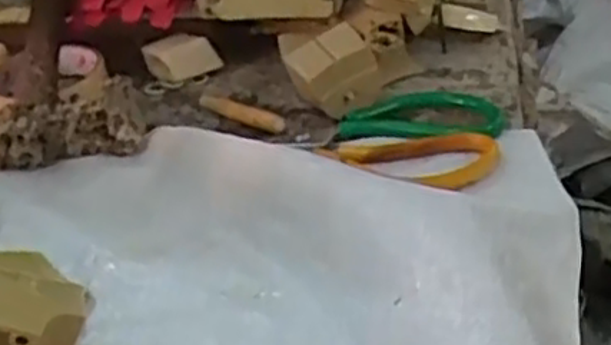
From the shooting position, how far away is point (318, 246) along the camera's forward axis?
446 mm

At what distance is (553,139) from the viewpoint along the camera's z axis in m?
0.96

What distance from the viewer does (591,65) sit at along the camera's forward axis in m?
1.00

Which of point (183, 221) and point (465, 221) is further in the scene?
point (183, 221)

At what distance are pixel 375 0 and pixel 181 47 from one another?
145 millimetres

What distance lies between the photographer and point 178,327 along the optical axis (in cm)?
43.3

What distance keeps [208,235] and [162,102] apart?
0.19 meters

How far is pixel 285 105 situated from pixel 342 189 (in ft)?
0.56

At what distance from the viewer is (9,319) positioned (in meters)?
0.32

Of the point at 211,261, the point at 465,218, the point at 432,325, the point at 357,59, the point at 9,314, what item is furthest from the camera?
the point at 357,59

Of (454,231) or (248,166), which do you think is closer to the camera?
(454,231)

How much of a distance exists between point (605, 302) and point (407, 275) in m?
0.60

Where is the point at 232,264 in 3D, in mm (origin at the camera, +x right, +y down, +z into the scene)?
(-36, 46, 461)

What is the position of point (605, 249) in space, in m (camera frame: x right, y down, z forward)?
(0.305, 0.080, 0.881)

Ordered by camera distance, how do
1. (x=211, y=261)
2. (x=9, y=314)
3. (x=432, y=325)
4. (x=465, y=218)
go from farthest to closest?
(x=211, y=261) → (x=465, y=218) → (x=432, y=325) → (x=9, y=314)

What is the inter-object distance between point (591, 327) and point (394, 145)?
1.698ft

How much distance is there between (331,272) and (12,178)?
0.792 ft

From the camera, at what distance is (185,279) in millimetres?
459

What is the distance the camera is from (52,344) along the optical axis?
1.077 ft

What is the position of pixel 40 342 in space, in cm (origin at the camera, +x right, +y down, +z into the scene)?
(-9.0, 5.8, 32.5)

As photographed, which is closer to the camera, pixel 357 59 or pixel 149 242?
pixel 149 242

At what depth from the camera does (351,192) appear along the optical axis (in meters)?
0.45

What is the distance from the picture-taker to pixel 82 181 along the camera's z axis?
566 mm
